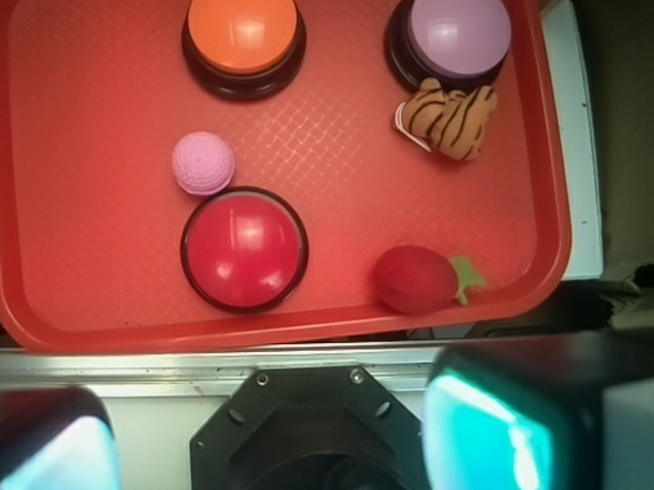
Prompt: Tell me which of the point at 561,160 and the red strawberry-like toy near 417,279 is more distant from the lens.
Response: I think the point at 561,160.

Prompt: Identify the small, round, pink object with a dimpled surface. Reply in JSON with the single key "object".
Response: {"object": "ball"}

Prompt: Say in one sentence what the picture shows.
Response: The picture shows a red tray holding three colored dome buttons and a few small toys, seen from above by a camera on a gripper.

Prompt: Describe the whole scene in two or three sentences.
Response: A red tray with a textured surface holds three round, dome-topped buttons in orange, lavender and red, along with a dimpled pink ball, a striped orange-brown plush piece and a red strawberry-like toy with a green top. Below the tray are a metal rail and a black mount, with dark gripper fingers with glowing pale blue and turquoise faces at the bottom corners.

